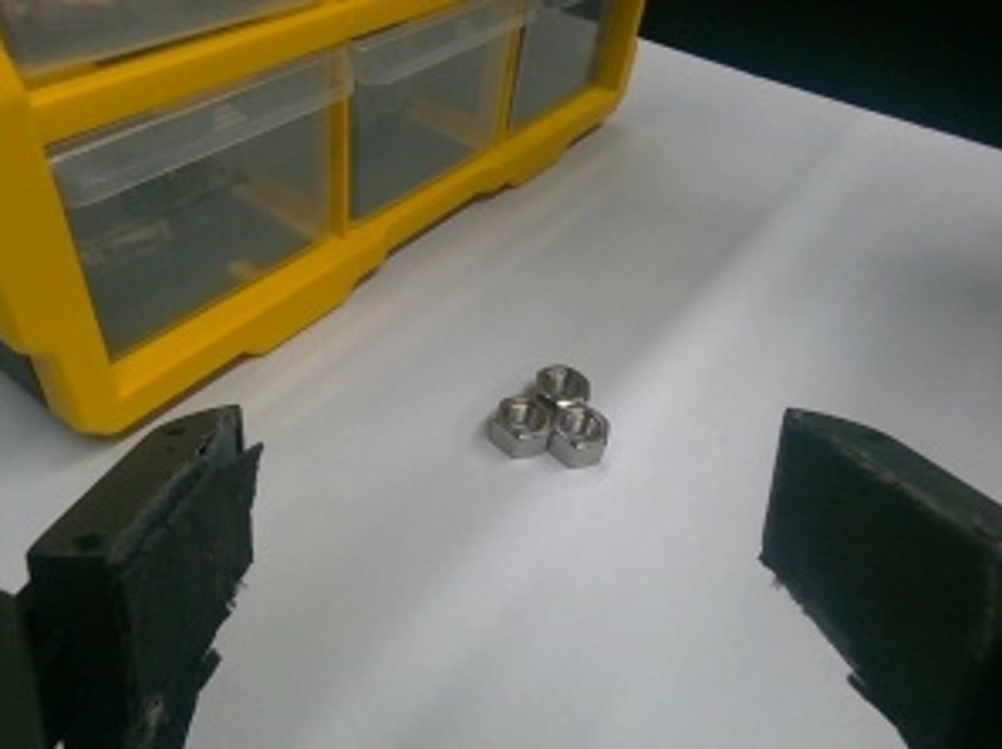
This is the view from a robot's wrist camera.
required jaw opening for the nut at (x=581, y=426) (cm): 2
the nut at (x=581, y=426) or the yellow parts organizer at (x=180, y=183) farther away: nut
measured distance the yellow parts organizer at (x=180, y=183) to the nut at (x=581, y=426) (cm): 16
